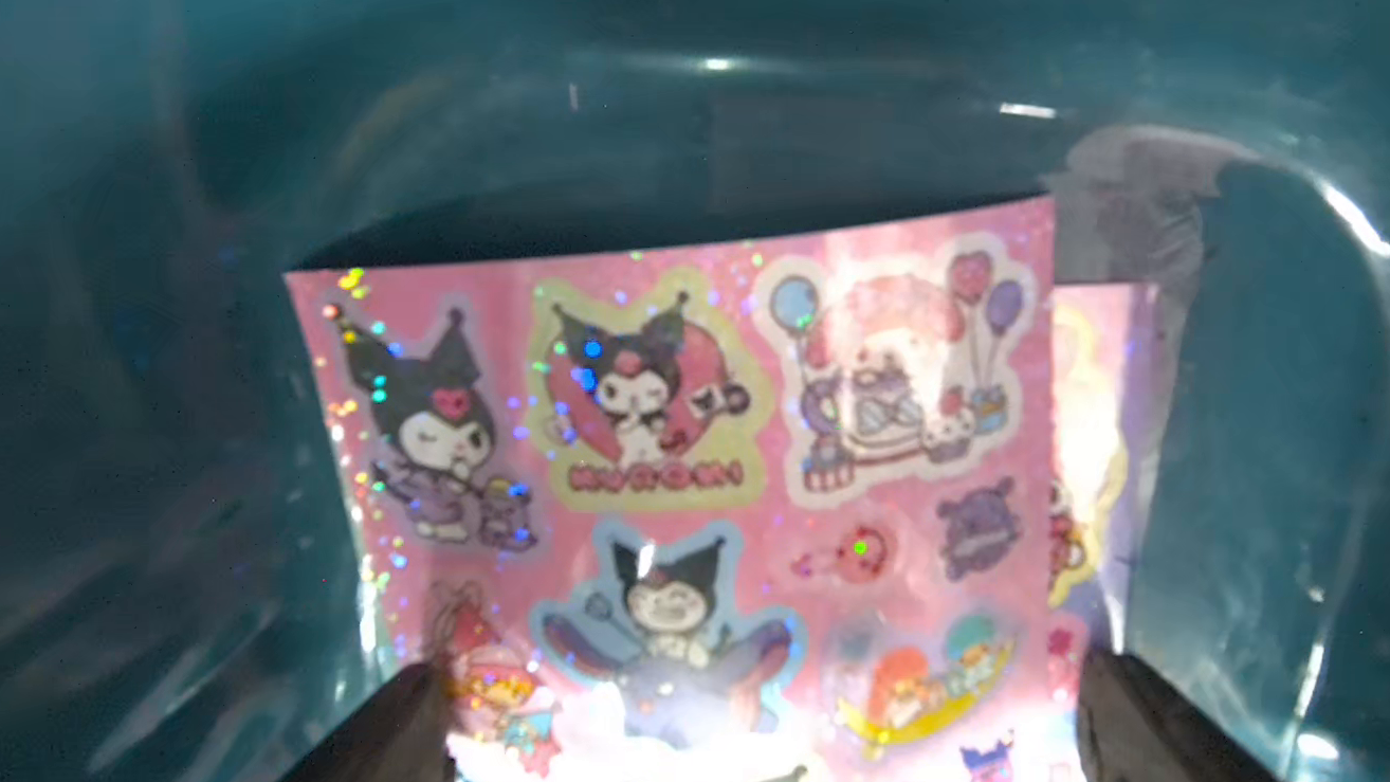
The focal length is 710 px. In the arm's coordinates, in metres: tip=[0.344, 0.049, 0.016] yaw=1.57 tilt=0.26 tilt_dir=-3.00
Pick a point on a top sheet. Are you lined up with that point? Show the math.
Top sheet: at (680, 396)
Spot straight below the gripper: (772, 698)
Gap right in the image ~ -0.011 m
Gap up in the image ~ 0.041 m
Image right, in the arm's axes = (cos(yaw), sin(yaw)) = (cos(1.57), sin(1.57)) = (0.001, 1.000)
Image up, in the arm's axes = (-sin(yaw), cos(yaw)) = (-1.000, 0.001)
Move = gap right * image right + gap up * image up = -0.011 * (0.001, 1.000) + 0.041 * (-1.000, 0.001) = (-0.041, -0.011) m
New position = tip + move = (0.344, 0.049) + (-0.041, -0.011) = (0.303, 0.038) m
Distance to move = sqrt((-0.041)**2 + (-0.011)**2) = 0.042 m
Lined up (within 0.02 m)? 0.042 >= 0.02, so no
